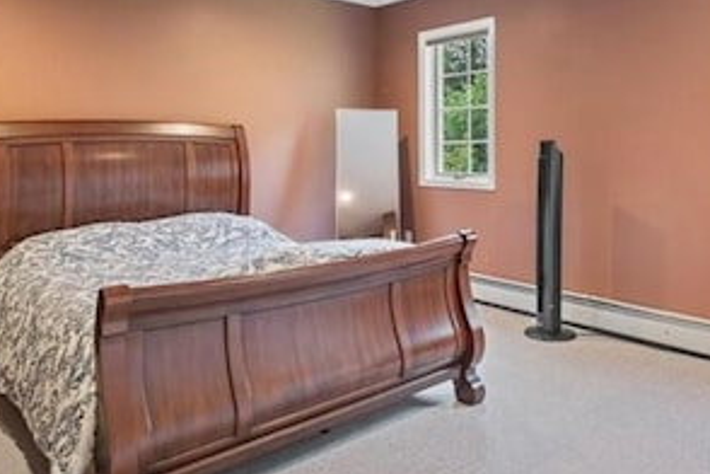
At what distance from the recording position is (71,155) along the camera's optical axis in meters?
4.03

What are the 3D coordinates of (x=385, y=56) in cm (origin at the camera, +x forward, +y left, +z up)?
(563, -28, 161)

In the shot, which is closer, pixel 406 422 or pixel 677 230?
pixel 406 422

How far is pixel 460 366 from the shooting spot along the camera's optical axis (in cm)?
316

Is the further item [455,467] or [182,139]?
[182,139]

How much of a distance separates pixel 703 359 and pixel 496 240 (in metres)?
1.64

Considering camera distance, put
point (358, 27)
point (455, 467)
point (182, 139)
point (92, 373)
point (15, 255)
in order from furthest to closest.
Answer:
point (358, 27) > point (182, 139) > point (15, 255) > point (455, 467) > point (92, 373)

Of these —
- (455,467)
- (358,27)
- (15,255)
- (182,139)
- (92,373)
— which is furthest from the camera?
(358,27)

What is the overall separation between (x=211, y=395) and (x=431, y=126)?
3571 millimetres

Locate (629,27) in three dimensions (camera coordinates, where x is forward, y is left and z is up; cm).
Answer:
(380, -168, 129)

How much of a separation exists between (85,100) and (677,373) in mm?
3802

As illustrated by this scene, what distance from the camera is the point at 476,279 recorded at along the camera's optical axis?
5.05m

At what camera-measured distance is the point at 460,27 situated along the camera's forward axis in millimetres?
4942

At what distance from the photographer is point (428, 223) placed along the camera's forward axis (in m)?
5.50

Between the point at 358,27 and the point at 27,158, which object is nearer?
the point at 27,158

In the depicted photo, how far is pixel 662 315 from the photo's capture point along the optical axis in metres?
3.86

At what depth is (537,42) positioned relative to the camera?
4.39 meters

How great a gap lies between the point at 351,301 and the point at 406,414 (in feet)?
2.09

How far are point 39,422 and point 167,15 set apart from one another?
294 cm

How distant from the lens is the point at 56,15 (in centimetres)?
402

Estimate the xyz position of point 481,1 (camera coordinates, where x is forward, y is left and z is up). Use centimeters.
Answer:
(474, -97, 180)

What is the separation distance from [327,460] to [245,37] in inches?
129

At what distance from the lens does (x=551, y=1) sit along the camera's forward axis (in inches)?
167
